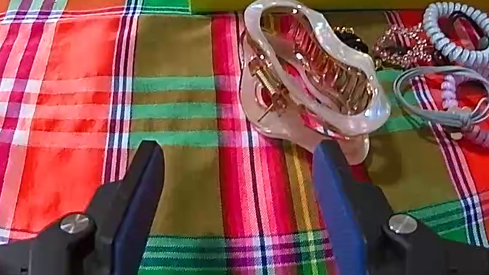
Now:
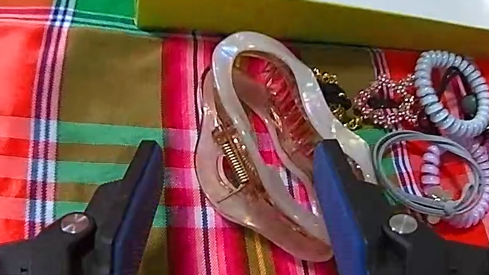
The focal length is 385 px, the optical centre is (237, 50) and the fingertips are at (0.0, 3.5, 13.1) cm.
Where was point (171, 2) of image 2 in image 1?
out of view
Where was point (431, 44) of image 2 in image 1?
out of view
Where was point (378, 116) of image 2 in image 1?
[395, 58]
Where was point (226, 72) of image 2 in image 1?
[257, 22]
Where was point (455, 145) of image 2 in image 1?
[468, 71]
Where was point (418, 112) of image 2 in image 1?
[432, 51]
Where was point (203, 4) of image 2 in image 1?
out of view
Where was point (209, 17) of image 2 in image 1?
out of view
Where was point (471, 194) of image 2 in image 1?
[486, 105]
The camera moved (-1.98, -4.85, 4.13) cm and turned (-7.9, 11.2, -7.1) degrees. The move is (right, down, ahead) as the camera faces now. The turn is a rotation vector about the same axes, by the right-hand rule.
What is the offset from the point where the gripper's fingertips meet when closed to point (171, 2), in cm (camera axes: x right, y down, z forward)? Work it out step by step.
In image 1: out of view, so can't triangulate
Depth ~ 16.0 cm
Right of the camera = (x - centre x) * depth / focal length = (171 - 237) * 16.0 / 385 = -2.7 cm
Down from the camera = (y - centre y) * depth / focal length = (2 - 50) * 16.0 / 385 = -2.0 cm
From the fingertips = (right, down, depth) - fingertips = (-2.7, -2.0, 16.0) - (0.0, 3.5, 13.1) = (-2.7, -5.5, 2.9) cm
If I closed now, would that point be between the fingertips? no
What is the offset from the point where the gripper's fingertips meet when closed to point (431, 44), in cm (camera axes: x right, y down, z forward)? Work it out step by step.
In image 1: out of view, so can't triangulate
Depth ~ 20.9 cm
Right of the camera ~ 11.6 cm
Down from the camera ~ -0.4 cm
From the fingertips = (right, down, depth) - fingertips = (11.6, -0.4, 20.9) - (0.0, 3.5, 13.1) = (11.6, -3.9, 7.8) cm
If I closed now, would that point be between the fingertips? no
